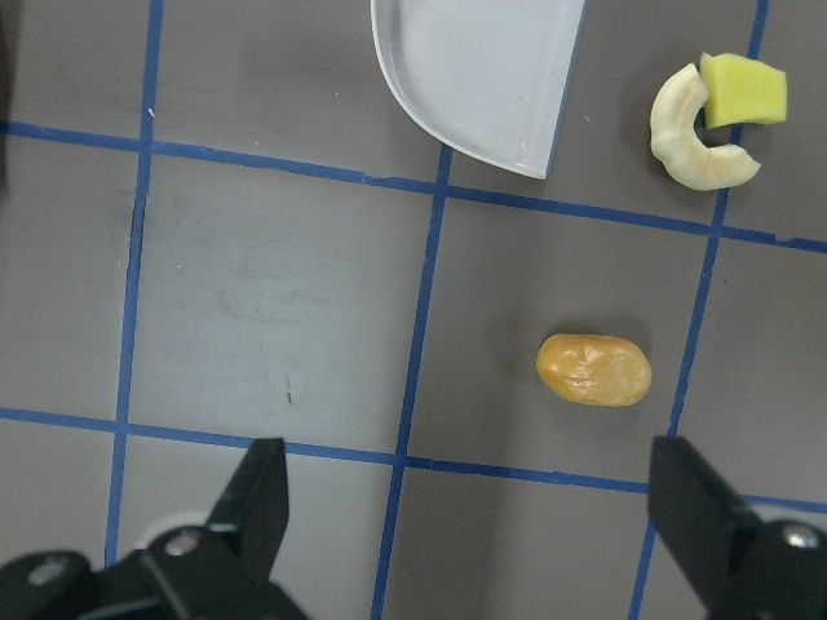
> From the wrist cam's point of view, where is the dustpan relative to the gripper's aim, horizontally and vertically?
2.1 centimeters right / 15.7 centimeters up
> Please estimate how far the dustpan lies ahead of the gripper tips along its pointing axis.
36.3 centimeters
